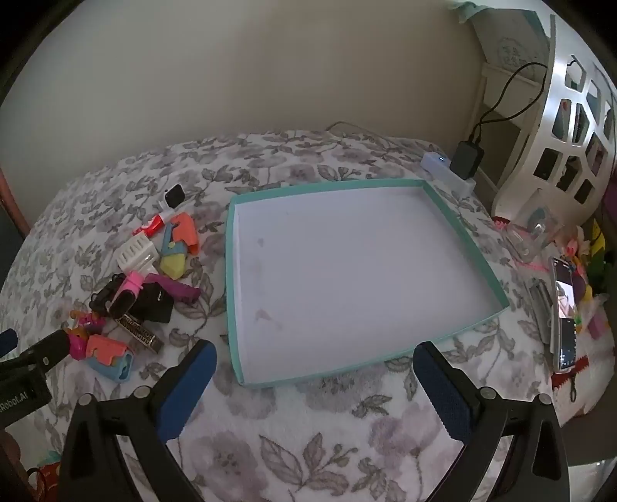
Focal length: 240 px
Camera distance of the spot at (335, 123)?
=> 49.4 cm
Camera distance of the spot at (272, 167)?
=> 38.1 cm
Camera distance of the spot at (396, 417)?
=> 17.2 cm
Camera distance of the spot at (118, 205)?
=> 34.5 cm
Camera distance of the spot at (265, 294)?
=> 24.0 cm
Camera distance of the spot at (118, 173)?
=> 43.1 cm
